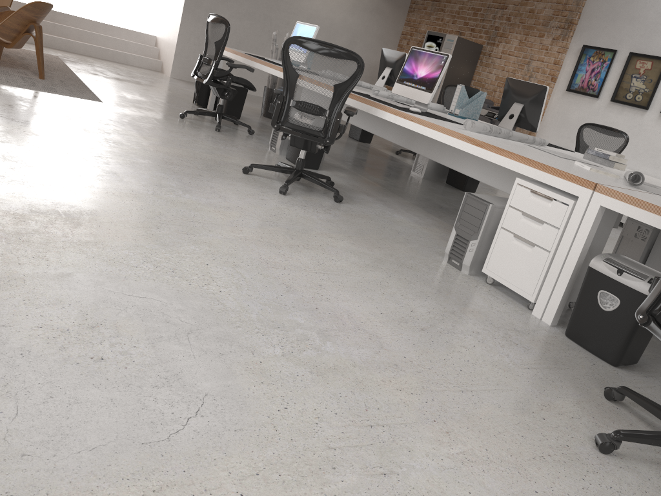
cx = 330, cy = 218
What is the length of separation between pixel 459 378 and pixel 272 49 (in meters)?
6.19

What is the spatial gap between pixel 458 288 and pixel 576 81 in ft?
19.8

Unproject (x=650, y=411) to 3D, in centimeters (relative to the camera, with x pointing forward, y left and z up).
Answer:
(217, -121, -73)

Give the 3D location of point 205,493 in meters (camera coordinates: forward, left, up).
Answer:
(1.32, 0.29, -0.63)

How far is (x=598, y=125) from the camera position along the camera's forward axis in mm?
6205

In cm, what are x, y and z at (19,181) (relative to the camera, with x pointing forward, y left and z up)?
(290, 158, 19)

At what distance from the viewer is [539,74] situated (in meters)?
8.49

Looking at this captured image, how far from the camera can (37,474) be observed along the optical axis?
4.07ft

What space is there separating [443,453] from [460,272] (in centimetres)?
184

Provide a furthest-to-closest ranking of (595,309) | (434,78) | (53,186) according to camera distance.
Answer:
(434,78)
(53,186)
(595,309)

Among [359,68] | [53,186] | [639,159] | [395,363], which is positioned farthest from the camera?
[639,159]

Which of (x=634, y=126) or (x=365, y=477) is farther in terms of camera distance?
(x=634, y=126)

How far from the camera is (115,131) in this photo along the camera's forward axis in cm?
452

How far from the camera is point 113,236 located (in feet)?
8.40

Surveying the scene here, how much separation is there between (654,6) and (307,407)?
7635mm

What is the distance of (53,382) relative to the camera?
154cm

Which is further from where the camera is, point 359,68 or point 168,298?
point 359,68

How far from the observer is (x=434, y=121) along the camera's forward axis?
156 inches

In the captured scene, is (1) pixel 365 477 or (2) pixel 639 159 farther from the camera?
(2) pixel 639 159

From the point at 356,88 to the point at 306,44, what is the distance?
5.59ft

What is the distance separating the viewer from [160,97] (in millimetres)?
6853

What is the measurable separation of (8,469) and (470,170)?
13.1 ft

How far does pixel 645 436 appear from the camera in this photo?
194cm
